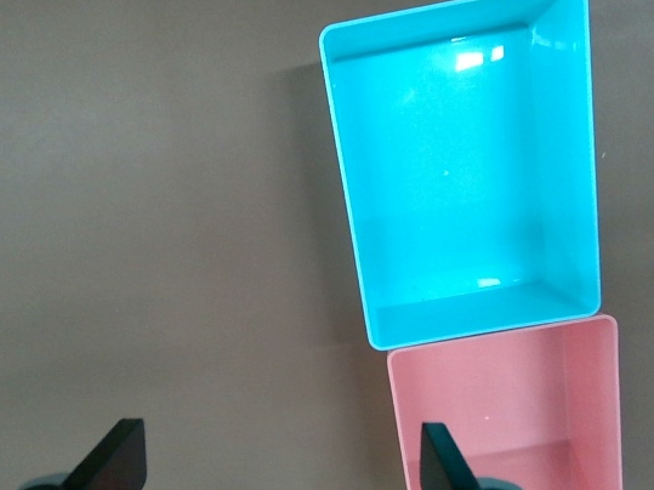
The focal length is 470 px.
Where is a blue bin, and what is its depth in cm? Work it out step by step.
Pixel: (459, 98)
Edges: (344, 186), (592, 145)
Apparent size = √((592 - 344)² + (186 - 145)²) = 251 px
Real size ≈ 25.3 cm
Distance = focal length · real size / apparent size = 470 · 25.3 / 251 = 47.4 cm
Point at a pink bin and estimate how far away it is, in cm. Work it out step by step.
Pixel: (527, 402)
Edges: (400, 446), (618, 412)
Apparent size = √((618 - 400)² + (446 - 412)²) = 221 px
Real size ≈ 26.0 cm
Distance = focal length · real size / apparent size = 470 · 26.0 / 221 = 55.3 cm
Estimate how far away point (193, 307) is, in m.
0.585
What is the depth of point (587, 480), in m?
0.593
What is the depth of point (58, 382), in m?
0.612
